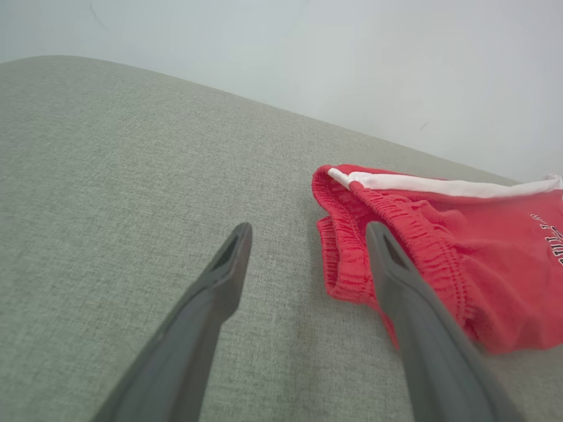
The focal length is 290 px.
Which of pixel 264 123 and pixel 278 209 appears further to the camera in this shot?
pixel 264 123

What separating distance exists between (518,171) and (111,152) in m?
0.727

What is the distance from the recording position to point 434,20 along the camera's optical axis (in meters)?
0.430

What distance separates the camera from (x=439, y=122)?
1.710 ft

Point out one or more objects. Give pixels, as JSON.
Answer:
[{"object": "waistband", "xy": [400, 217]}]

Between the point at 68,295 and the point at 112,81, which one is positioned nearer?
the point at 68,295

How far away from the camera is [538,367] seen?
0.509 feet

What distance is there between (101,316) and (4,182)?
0.116m

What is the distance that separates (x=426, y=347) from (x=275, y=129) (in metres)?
0.275

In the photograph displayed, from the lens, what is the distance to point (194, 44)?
47.9cm

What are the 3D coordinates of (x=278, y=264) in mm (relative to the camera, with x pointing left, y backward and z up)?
(2, -170, -32)

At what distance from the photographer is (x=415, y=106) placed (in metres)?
0.508

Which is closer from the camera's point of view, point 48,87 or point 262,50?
point 48,87

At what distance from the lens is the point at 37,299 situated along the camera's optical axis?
13.3 cm

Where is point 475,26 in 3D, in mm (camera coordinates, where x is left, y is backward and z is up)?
(-314, -428, 301)

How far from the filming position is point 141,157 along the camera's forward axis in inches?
8.54

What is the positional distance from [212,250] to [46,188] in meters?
0.110

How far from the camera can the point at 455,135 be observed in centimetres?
53.1
